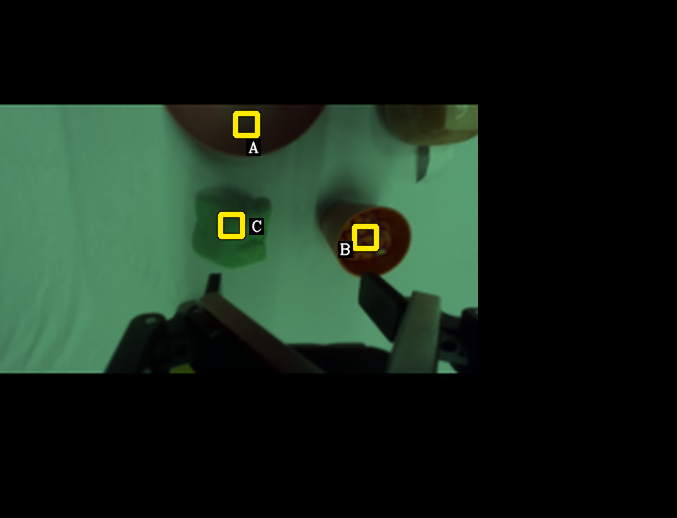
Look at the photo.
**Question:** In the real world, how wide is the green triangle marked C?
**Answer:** 9 cm

